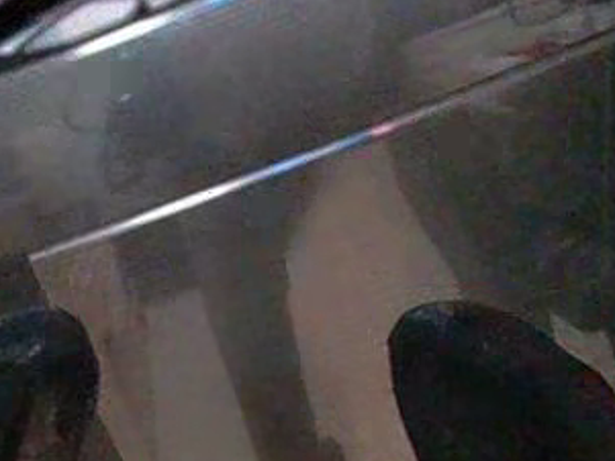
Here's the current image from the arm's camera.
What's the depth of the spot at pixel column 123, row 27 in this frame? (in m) ~0.191 m
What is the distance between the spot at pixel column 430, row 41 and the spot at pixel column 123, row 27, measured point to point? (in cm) ~7.5 cm
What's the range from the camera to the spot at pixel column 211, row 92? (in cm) ~20.0 cm
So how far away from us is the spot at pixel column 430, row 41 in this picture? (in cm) ~21.0 cm
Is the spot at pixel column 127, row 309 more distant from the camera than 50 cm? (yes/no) no
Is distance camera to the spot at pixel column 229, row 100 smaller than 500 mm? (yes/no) yes
